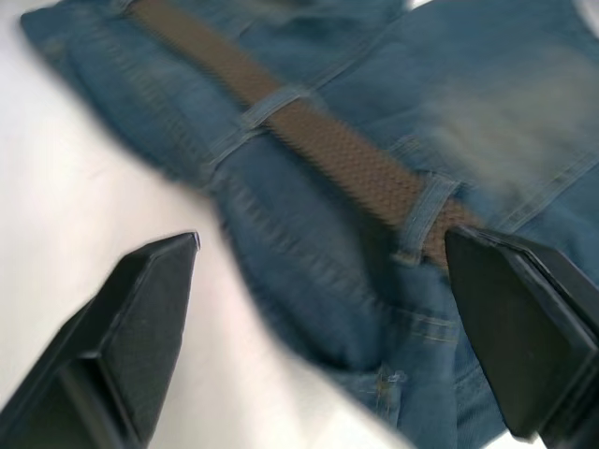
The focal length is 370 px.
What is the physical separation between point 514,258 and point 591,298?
13 millimetres

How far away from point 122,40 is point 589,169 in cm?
33.3

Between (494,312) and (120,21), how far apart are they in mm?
296

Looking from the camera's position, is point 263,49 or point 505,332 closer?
point 505,332

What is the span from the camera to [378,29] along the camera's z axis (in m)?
0.281

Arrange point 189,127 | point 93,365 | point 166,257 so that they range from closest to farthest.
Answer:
point 93,365
point 166,257
point 189,127

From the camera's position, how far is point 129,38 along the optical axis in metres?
0.249

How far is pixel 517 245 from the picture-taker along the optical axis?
7.3 cm

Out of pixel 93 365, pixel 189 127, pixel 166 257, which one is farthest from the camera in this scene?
pixel 189 127

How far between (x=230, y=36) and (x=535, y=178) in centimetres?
23.3

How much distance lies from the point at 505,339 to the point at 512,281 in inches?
0.49

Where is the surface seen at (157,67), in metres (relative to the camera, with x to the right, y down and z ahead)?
(-0.092, -0.099, 0.236)

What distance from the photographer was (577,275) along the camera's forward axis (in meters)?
0.065

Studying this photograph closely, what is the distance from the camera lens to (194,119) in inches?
8.47

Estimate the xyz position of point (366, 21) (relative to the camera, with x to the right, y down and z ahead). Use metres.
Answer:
(0.052, -0.154, 0.280)

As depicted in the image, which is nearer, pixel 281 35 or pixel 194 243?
pixel 194 243

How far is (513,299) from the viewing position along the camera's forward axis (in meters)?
0.069

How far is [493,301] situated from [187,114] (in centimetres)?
19.5

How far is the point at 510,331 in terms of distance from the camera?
0.229ft

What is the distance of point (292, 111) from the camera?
8.61 inches

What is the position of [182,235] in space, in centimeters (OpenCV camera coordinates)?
(-3.1, 0.4, 9.6)

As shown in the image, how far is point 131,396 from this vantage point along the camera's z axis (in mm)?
65

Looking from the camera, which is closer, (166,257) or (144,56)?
(166,257)
